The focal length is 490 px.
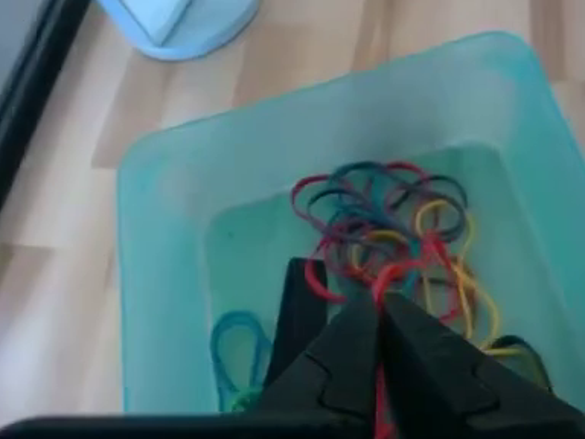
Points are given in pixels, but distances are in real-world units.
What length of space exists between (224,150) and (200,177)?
0.034 m

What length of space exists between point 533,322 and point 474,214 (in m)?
0.059

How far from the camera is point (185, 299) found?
0.864ft

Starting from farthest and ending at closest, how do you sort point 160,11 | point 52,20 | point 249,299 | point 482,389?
1. point 52,20
2. point 160,11
3. point 249,299
4. point 482,389

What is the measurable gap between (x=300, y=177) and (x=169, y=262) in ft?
0.277

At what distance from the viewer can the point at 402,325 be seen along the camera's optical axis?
3.35 inches

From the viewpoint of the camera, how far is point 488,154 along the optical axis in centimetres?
25.1

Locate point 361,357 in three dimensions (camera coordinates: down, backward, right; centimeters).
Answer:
(2.1, -7.3, 1.0)

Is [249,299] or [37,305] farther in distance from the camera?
[37,305]

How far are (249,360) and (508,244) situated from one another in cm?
13.7

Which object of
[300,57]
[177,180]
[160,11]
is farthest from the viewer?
[160,11]

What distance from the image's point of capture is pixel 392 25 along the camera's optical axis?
305 mm

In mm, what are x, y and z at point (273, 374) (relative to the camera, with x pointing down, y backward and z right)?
(68, -218, -8)

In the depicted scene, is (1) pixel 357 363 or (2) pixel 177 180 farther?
(2) pixel 177 180

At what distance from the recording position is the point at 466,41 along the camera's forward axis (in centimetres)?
20.2

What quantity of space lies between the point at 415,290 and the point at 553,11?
187 millimetres

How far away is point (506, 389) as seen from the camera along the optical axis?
62 millimetres

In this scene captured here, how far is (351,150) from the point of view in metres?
0.271

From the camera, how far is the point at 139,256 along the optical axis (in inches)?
9.34

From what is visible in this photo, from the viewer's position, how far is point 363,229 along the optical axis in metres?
0.245

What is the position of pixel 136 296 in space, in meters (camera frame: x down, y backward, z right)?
(0.035, -0.230, -0.070)

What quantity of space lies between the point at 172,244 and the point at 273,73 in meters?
0.124

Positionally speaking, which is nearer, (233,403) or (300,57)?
(233,403)
